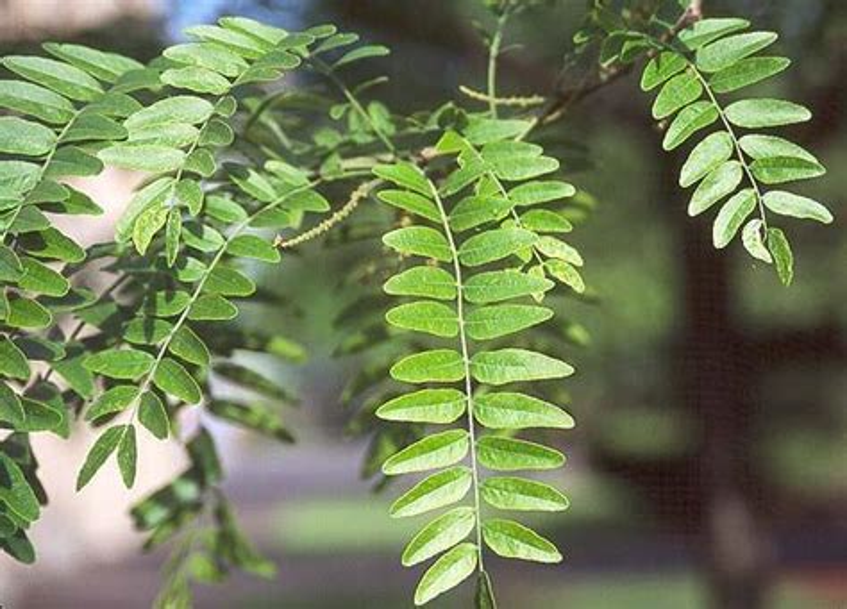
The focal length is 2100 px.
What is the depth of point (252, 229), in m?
0.678
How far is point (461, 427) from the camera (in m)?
0.611
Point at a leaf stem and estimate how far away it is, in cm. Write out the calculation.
Pixel: (467, 368)
Edge pixels: (427, 179), (481, 568)
Size in the image = √((481 - 427)² + (568 - 179)²) = 393 px
True size ≈ 11.5 cm
Depth = focal length × true size / size in the image = 2100 × 11.5 / 393 = 61.5 cm
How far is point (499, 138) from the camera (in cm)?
67.5
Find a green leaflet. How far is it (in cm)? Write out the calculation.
Pixel: (517, 367)
Edge pixels: (470, 365), (572, 368)
Size in the image = √((572 - 470)² + (368 - 365)²) = 102 px
True size ≈ 2.9 cm
Depth = focal length × true size / size in the image = 2100 × 2.9 / 102 = 59.7 cm
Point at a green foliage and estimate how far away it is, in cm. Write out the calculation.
Pixel: (728, 147)
Edge pixels: (692, 25), (788, 281)
Size in the image = √((788 - 692)² + (281 - 25)²) = 273 px
True size ≈ 8.3 cm
Depth = focal length × true size / size in the image = 2100 × 8.3 / 273 = 63.8 cm
